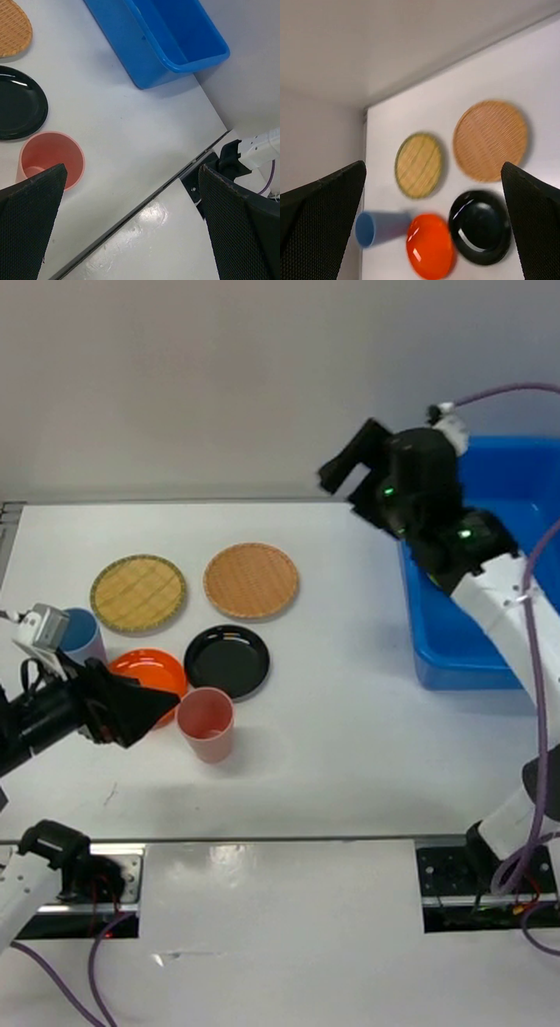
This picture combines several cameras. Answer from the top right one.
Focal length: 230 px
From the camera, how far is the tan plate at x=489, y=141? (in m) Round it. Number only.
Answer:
0.49
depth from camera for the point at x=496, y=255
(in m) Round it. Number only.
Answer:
0.44
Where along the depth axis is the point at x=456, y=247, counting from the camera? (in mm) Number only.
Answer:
503
